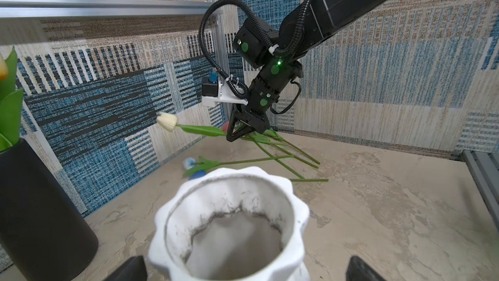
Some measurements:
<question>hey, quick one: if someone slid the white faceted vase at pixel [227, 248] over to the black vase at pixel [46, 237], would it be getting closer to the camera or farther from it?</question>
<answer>farther</answer>
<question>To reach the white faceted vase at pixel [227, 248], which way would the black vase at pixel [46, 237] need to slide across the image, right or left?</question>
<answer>right</answer>
